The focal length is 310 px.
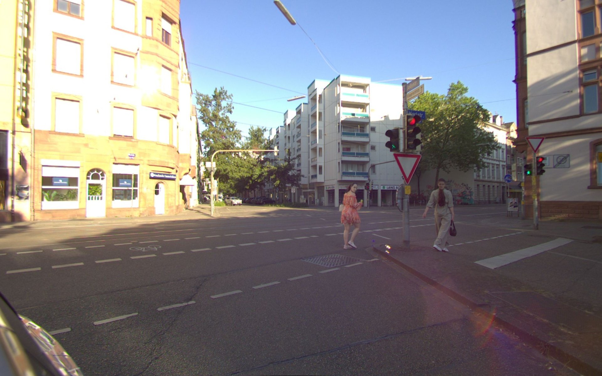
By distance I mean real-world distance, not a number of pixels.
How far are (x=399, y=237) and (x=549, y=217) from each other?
12529 mm

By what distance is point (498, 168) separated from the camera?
2448 inches

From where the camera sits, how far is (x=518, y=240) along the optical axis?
35.8 feet

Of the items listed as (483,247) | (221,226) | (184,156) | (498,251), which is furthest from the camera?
(184,156)

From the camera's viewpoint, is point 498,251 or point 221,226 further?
point 221,226

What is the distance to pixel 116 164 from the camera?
2046cm

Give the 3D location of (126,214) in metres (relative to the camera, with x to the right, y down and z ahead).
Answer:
(-11.20, 1.74, 20.63)

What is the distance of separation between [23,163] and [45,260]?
14.7 meters

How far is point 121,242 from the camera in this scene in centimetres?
978

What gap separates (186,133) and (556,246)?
26.4 metres

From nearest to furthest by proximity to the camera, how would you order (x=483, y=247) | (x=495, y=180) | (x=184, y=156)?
(x=483, y=247) → (x=184, y=156) → (x=495, y=180)

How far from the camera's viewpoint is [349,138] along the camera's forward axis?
145ft

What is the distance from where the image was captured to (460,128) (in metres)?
47.5

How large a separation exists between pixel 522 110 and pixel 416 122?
3310 cm

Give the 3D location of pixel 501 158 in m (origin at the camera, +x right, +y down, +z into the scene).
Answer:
(41.48, -5.68, 63.18)

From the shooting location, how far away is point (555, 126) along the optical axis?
17.7 m

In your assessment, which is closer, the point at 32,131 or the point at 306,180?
the point at 32,131

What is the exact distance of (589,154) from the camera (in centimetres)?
1654

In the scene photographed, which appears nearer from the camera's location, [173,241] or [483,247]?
[483,247]

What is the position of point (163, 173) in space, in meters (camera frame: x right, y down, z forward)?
(-9.74, -0.94, 22.95)

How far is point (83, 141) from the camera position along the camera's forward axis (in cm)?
1931

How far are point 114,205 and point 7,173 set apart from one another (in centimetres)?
553

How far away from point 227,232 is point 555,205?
18033mm
